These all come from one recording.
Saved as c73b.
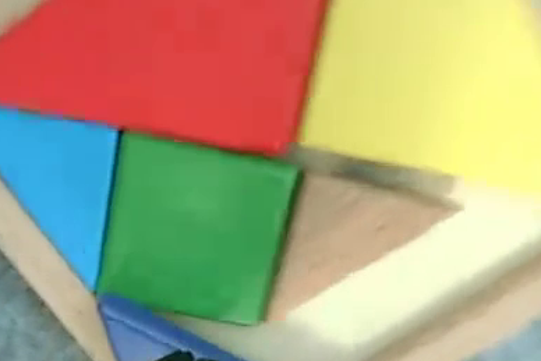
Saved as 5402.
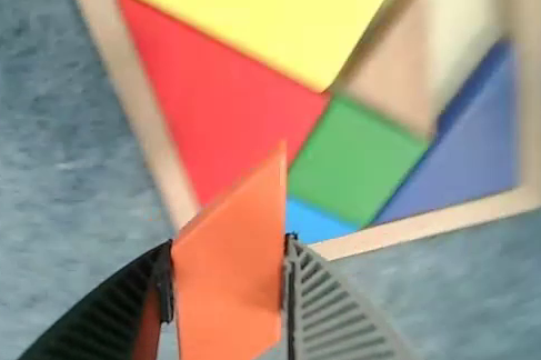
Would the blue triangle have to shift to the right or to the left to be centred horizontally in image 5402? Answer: left
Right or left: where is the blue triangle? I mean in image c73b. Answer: left
